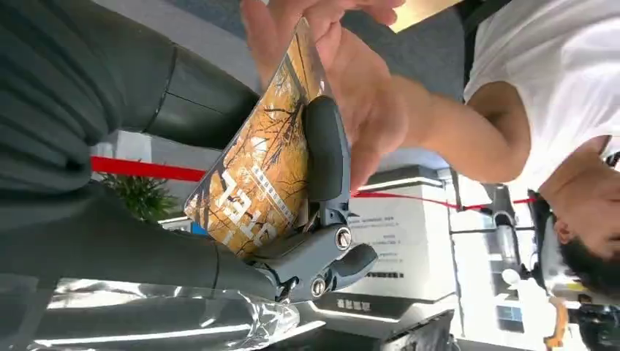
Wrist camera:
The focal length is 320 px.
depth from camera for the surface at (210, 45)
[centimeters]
It's 183 centimeters away.

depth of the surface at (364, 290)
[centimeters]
Somewhere near 534 centimeters.

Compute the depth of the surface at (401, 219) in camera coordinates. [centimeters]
517 centimeters, roughly.

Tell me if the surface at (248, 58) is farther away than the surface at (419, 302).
No

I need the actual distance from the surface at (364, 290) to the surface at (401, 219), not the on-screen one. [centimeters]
Straight line: 137 centimeters.

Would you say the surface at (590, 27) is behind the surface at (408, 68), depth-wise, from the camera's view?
No

